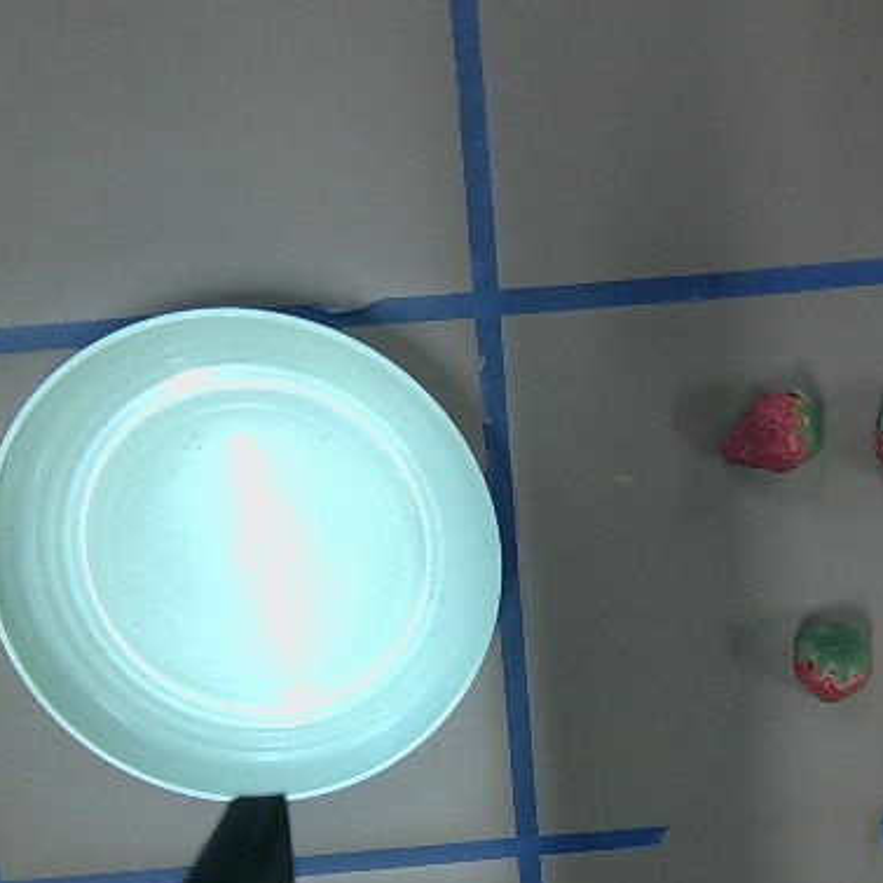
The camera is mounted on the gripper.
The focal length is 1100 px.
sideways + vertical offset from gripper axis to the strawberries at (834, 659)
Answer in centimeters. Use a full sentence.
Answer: The sideways and vertical offset from the gripper's axis to the strawberries at (834, 659) is 10.1 centimeters to the right and 5.9 centimeters down.
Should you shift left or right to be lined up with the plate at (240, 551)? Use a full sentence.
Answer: The plate at (240, 551) lies to the gripper's left.
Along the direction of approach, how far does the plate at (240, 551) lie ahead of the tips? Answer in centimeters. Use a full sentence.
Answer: The forward distance from the fingertips along the gripper's axis to the plate at (240, 551) is 27.7 centimeters.
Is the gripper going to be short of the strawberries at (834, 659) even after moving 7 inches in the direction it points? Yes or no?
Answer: Yes
